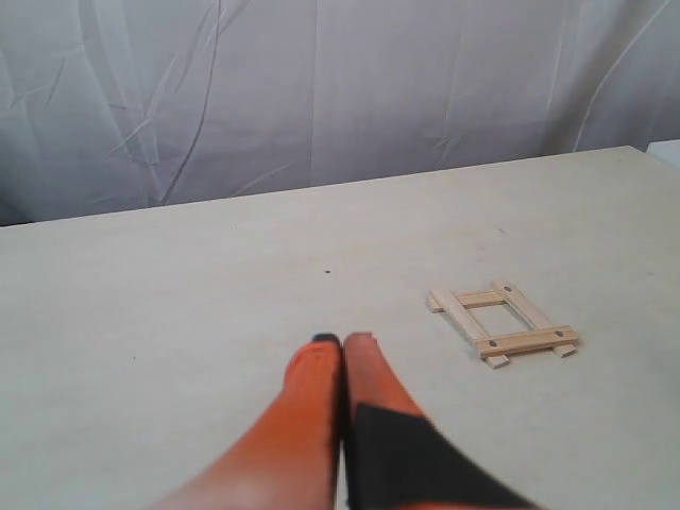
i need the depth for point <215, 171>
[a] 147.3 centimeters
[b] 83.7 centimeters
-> [b]
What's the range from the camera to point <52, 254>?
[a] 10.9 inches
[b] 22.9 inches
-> [b]
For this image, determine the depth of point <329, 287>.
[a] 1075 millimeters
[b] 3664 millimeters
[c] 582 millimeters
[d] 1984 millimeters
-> [c]
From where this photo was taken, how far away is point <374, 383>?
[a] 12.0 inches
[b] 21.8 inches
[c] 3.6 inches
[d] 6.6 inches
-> [c]
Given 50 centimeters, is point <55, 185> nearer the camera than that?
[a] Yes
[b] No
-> [b]
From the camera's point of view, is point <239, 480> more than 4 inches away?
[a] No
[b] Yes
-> [a]
